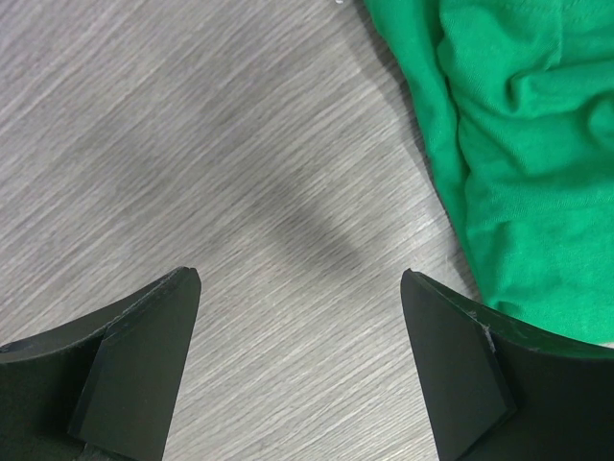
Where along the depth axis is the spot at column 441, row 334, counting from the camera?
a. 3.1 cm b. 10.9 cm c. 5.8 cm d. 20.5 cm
b
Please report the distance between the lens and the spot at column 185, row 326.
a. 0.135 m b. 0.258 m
a
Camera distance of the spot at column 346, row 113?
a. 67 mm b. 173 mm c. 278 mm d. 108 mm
b
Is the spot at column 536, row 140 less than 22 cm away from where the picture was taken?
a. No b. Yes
b
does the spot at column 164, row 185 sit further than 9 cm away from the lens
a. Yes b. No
a
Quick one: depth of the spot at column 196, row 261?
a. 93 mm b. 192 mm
b
